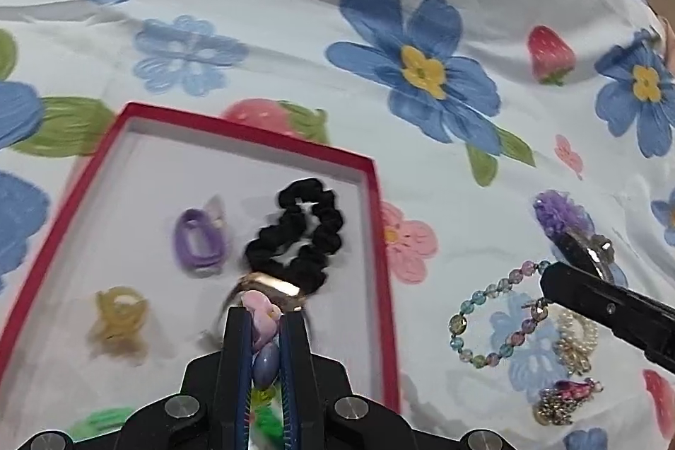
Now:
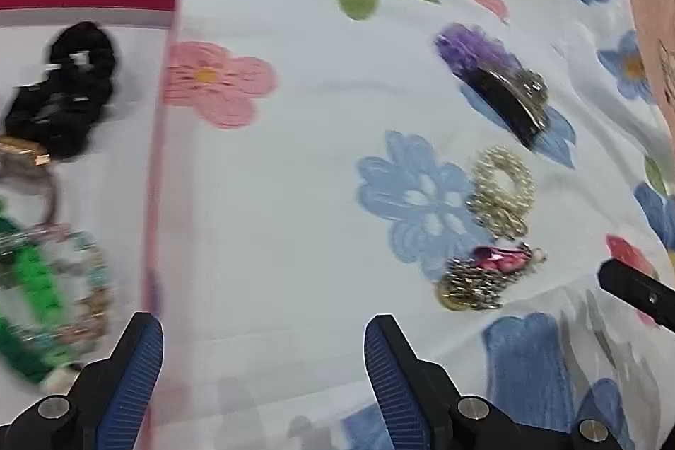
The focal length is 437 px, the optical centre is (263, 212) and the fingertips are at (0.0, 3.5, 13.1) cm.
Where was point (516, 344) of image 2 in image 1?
out of view
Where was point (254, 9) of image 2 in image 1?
[415, 174]
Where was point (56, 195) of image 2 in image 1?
[310, 332]
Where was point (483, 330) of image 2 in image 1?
[561, 440]
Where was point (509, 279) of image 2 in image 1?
[578, 404]
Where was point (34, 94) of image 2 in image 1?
[271, 234]
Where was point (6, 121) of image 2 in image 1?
[246, 254]
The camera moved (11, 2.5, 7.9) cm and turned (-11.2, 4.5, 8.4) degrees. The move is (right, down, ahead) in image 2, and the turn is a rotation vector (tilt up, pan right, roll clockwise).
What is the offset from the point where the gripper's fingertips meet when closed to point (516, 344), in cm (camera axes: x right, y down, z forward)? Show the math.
In image 1: out of view, so can't triangulate
Estimated depth ≈ 19.2 cm
Right of the camera ≈ 13.2 cm
Down from the camera ≈ 6.9 cm
From the fingertips = (right, down, depth) - fingertips = (13.2, 6.9, 19.2) - (0.0, 3.5, 13.1) = (13.2, 3.4, 6.1) cm
If I closed now, would that point be between the fingertips? no
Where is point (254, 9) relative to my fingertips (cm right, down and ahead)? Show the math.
In image 1: (415, 174)
Lens distortion: too large to triangulate
Estimated depth ≈ 31.8 cm
Right of the camera ≈ -0.7 cm
Down from the camera ≈ -15.9 cm
From the fingertips = (right, down, depth) - fingertips = (-0.7, -15.9, 31.8) - (0.0, 3.5, 13.1) = (-0.7, -19.4, 18.7) cm
If I closed now, would that point be between the fingertips? no
